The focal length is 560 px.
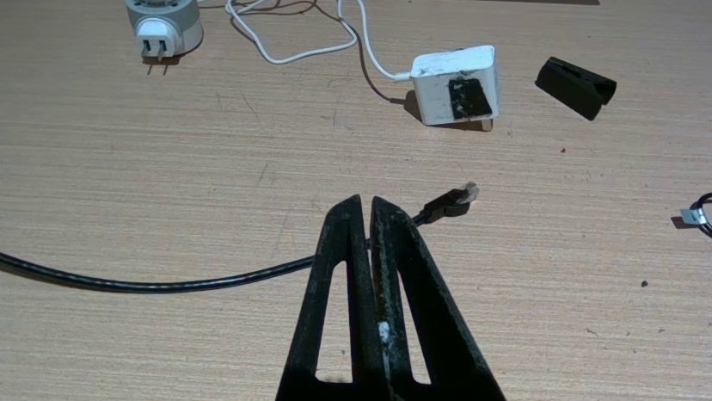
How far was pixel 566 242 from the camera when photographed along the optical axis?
1.227 feet

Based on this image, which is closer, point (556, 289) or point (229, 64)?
point (556, 289)

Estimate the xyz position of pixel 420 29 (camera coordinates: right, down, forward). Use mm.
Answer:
(59, -158, 538)

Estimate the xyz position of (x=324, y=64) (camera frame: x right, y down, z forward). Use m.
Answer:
(-0.028, -0.117, 0.490)

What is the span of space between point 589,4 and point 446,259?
1.210 ft

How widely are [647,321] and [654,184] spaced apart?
0.396 ft

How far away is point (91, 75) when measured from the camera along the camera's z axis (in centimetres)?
46.3

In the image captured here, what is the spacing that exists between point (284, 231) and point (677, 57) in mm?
400

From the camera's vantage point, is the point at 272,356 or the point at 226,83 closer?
the point at 272,356

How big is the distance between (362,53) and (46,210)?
28.9 centimetres

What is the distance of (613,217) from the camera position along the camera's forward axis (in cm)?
39.1

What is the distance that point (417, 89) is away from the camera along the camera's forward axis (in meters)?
0.425

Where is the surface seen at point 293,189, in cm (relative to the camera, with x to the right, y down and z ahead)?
(-4.4, -0.7, 38.8)

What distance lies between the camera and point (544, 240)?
37.3cm

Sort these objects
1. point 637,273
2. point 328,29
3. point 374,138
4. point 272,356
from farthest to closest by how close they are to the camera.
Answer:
point 328,29, point 374,138, point 637,273, point 272,356

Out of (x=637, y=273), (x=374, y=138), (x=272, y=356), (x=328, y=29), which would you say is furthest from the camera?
(x=328, y=29)

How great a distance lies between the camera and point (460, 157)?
42.2 centimetres

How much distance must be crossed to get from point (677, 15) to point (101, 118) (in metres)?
0.544

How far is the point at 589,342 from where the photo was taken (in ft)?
1.067

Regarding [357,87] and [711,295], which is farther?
[357,87]

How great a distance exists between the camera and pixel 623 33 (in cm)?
55.0

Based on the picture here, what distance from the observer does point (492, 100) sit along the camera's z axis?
41.7 centimetres

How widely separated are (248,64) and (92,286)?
242 millimetres
